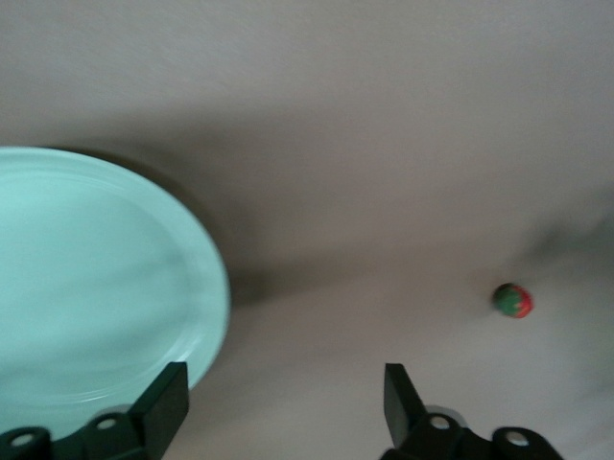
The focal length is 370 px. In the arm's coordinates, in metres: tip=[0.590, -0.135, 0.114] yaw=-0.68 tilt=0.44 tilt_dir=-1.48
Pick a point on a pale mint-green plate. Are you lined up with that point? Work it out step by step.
Pale mint-green plate: at (113, 285)
Going straight down, the gripper lands at: (243, 259)
Error right in the picture ≈ -0.086 m
Error up in the picture ≈ -0.002 m
Picture right, in the arm's axes = (cos(yaw), sin(yaw)) = (cos(-0.68), sin(-0.68)) = (0.778, -0.629)
Picture up, in the arm's axes = (-sin(yaw), cos(yaw)) = (0.629, 0.778)
Move = error right × picture right + error up × picture up = -0.086 × (0.778, -0.629) + (-0.002) × (0.629, 0.778) = (-0.068, 0.053) m
Target = tip + move = (0.590, -0.135) + (-0.068, 0.053) = (0.522, -0.082) m
Distance to move = √((-0.068)² + 0.053²) = 0.086 m
Lined up (within 0.02 m)? 0.086 ≥ 0.02, so no
